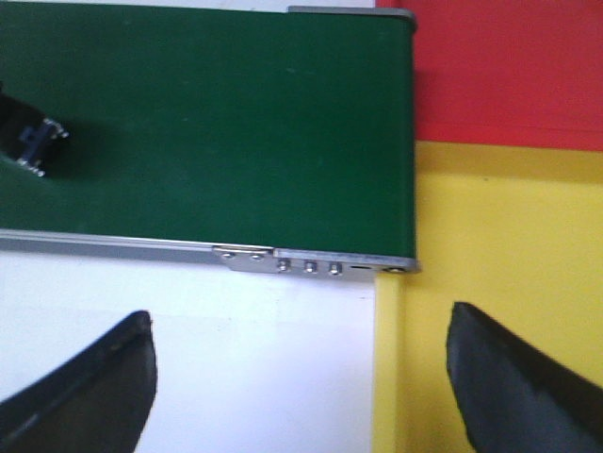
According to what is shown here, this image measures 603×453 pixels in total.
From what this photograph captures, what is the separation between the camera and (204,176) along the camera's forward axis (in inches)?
10.25

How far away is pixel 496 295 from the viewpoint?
0.304m

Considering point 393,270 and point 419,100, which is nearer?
point 393,270

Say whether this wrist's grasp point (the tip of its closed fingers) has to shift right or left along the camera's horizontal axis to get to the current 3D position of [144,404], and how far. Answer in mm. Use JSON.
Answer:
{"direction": "left", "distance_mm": 37}

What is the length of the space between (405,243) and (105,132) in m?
0.180

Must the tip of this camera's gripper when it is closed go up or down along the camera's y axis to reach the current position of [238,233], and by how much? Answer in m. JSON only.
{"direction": "up", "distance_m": 0.022}

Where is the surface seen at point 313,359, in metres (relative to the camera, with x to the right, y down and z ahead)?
(0.009, 0.092, 0.300)

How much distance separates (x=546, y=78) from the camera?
346mm

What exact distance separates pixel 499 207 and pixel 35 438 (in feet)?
1.021

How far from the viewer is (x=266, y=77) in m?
0.276

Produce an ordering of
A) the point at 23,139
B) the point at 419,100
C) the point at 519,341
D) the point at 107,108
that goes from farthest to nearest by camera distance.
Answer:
the point at 419,100 > the point at 107,108 > the point at 23,139 > the point at 519,341

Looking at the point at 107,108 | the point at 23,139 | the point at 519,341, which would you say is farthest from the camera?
the point at 107,108

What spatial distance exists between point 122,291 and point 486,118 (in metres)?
0.282

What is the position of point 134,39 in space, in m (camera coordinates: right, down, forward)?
(-0.100, -0.107, 0.284)

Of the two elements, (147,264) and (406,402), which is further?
(147,264)

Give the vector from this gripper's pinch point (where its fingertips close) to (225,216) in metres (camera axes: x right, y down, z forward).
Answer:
(-0.043, -0.031, 0.138)

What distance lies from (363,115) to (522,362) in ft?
0.665

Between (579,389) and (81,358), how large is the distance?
0.087 meters

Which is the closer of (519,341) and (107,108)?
(519,341)

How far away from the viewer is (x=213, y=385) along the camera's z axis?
297mm

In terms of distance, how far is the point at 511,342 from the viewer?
9.3cm

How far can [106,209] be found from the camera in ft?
0.839

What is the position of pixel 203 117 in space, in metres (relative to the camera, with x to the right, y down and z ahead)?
(-0.055, -0.057, 0.270)

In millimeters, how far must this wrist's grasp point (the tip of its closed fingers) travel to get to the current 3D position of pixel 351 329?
196

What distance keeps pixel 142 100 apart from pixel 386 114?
0.467 ft

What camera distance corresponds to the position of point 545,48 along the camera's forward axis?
35.4 centimetres

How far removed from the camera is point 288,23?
28.5cm
